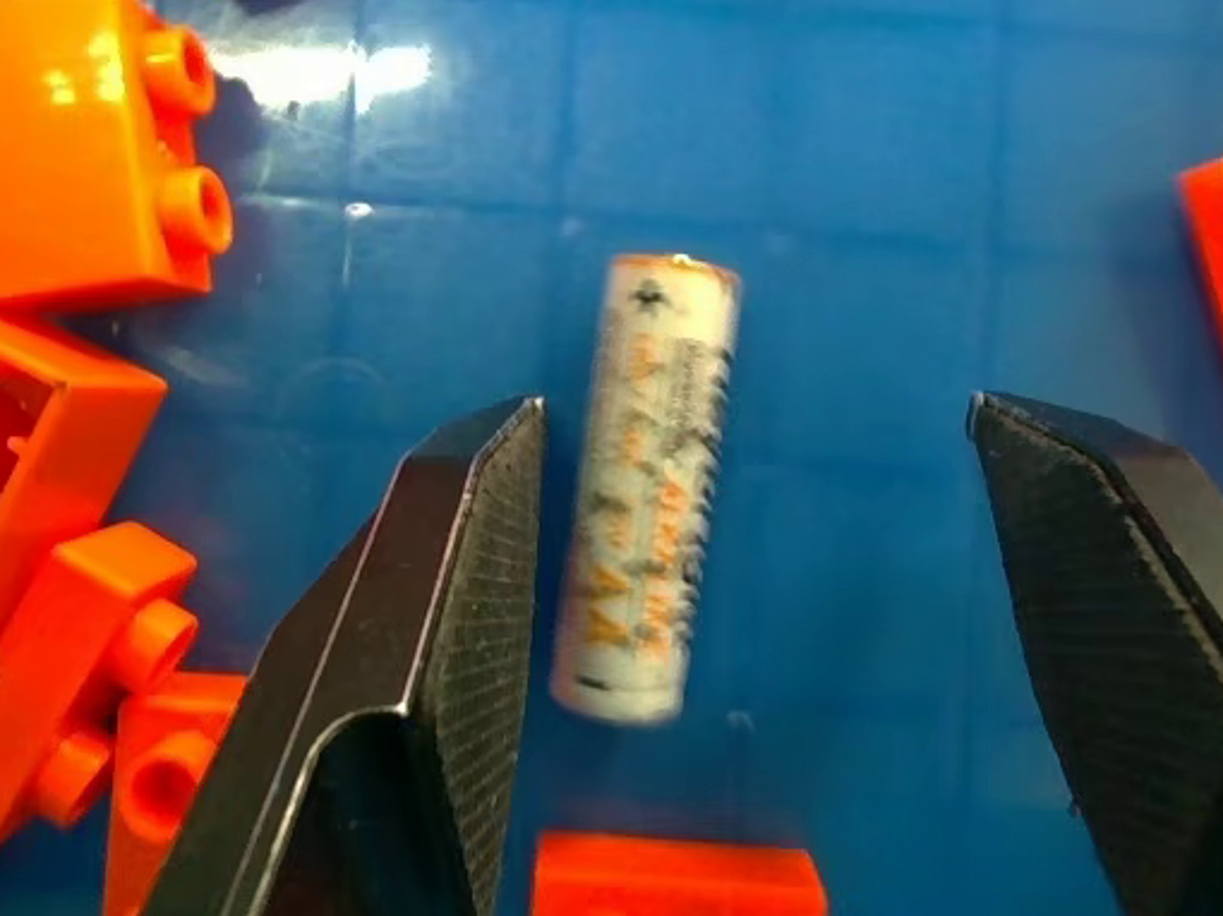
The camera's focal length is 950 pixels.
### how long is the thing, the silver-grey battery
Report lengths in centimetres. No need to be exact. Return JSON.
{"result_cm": 5}

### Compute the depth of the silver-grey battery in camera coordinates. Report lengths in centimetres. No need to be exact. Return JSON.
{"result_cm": 10}

